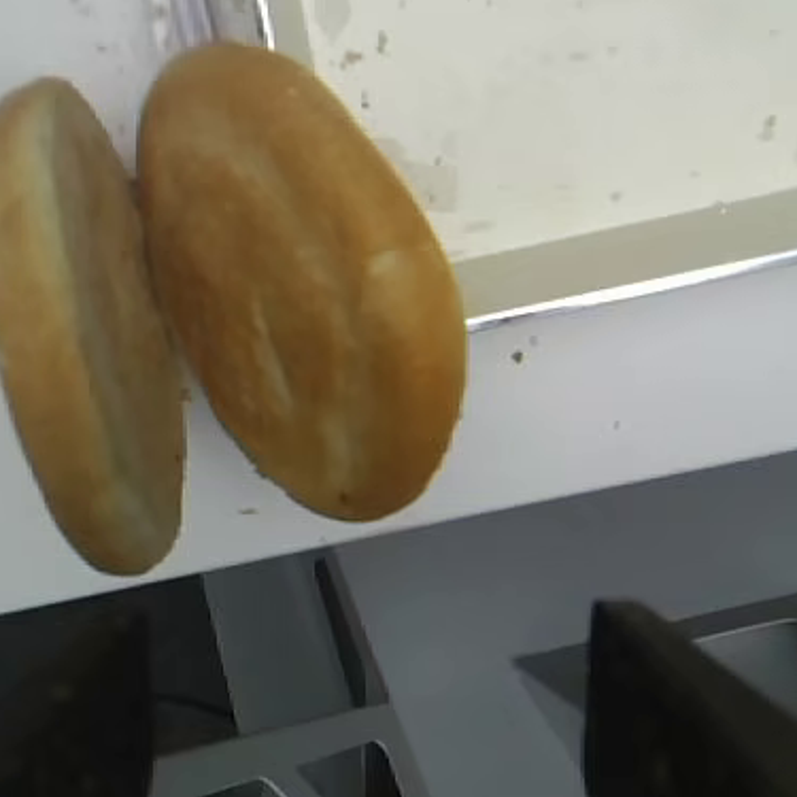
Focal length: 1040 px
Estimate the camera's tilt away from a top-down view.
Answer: 21°
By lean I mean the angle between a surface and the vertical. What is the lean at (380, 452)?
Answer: 39°
